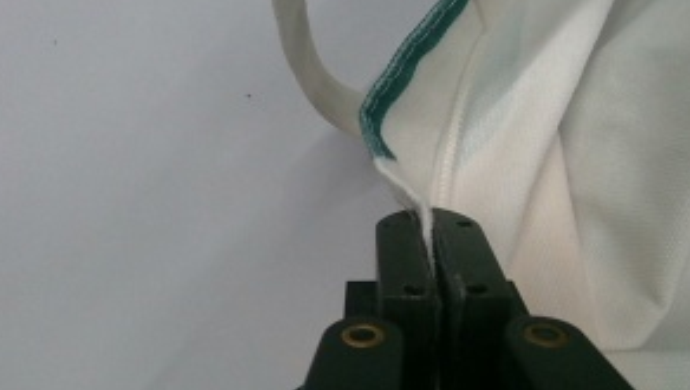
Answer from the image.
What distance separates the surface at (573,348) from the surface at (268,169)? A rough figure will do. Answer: That's roughly 13cm.
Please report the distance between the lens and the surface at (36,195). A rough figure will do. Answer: That's 20cm.
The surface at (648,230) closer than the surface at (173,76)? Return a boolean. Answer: True
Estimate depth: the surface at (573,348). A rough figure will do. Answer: The surface at (573,348) sits about 7cm away.
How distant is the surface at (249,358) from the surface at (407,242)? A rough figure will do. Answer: Somewhere around 9cm.
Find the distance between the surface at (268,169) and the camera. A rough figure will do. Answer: The depth is 18cm.
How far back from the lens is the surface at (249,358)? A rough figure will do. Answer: Roughly 16cm.
